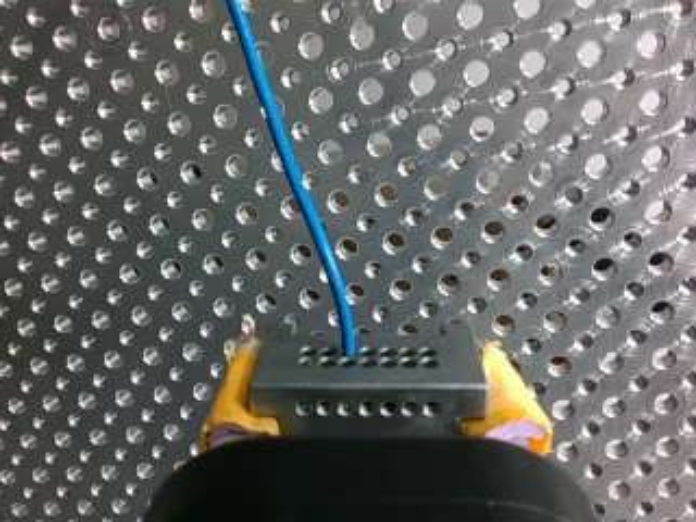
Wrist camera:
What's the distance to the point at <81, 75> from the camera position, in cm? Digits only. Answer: 27.2
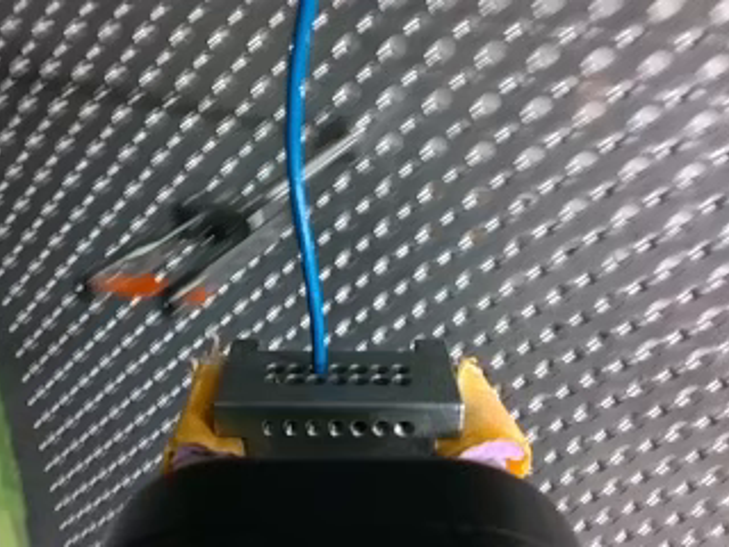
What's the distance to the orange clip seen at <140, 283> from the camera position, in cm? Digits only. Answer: 17.9
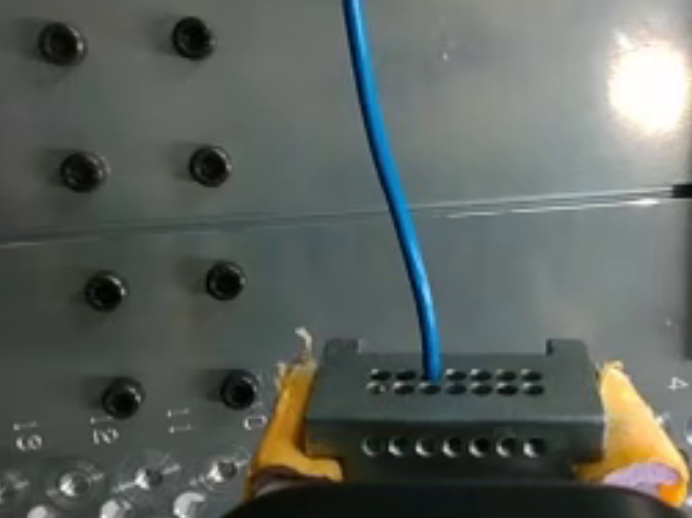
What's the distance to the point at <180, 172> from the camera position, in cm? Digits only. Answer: 21.6
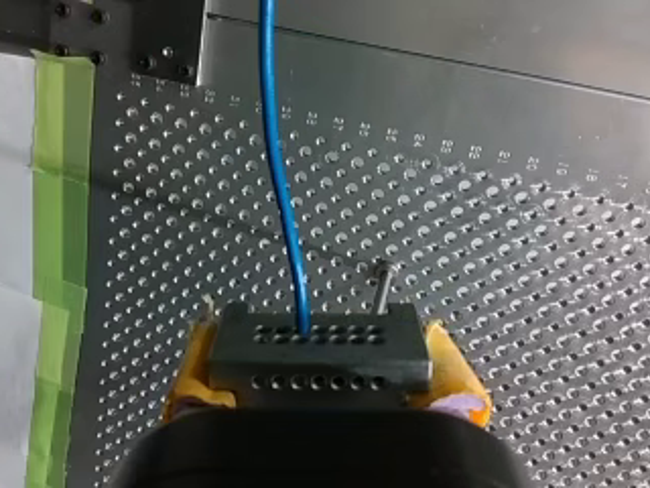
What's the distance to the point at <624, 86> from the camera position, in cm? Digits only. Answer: 40.9
